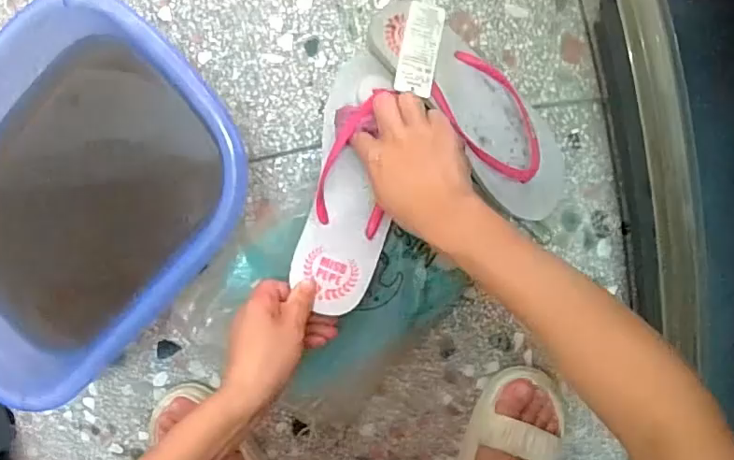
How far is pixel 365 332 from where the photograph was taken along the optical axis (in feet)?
1.730

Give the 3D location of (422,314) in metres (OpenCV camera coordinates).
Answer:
(0.052, 0.080, 0.539)

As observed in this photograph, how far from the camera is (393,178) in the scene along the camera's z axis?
17.69 inches

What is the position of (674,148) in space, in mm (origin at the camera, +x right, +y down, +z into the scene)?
(256, -75, 428)

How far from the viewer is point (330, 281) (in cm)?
49.5

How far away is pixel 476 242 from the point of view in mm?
405

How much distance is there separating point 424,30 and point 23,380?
0.515 meters

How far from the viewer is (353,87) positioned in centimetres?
53.2

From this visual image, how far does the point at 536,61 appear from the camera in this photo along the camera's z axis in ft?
1.830

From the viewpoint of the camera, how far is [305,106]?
0.554 m

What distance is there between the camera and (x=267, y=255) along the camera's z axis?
0.523 metres

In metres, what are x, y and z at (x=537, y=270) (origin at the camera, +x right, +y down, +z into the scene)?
(0.115, 0.025, 0.375)

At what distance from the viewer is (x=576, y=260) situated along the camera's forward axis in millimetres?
583
